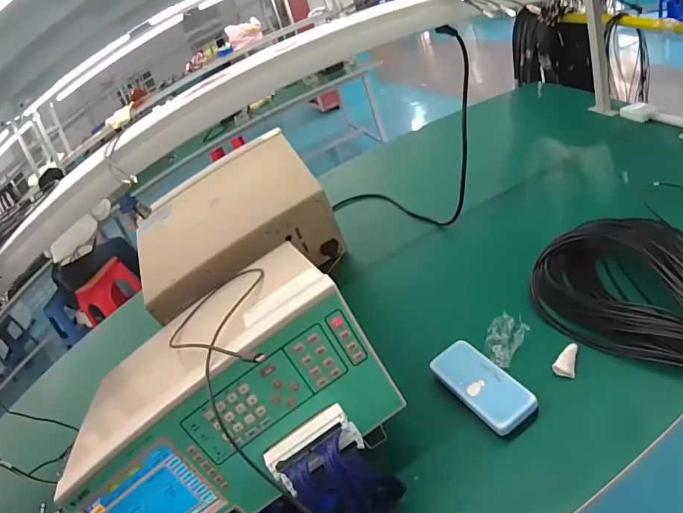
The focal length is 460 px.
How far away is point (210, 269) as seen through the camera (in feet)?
2.798

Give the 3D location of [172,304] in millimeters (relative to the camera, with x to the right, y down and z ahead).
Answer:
(-335, 77, 842)

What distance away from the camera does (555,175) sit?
0.940 meters

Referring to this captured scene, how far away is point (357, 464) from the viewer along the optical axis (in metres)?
0.433

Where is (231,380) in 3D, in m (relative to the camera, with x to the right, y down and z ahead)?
(-0.115, 0.116, 0.437)

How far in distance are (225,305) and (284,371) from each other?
24.7cm

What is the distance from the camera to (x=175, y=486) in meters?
0.441

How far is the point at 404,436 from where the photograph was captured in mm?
559

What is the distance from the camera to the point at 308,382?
459mm

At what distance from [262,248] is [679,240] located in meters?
0.748

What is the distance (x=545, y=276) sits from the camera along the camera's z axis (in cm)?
65.9

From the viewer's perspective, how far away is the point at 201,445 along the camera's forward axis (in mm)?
436

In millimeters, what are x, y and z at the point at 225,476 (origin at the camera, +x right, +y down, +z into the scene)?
(-144, 229, 456)

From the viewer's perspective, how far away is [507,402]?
1.634ft
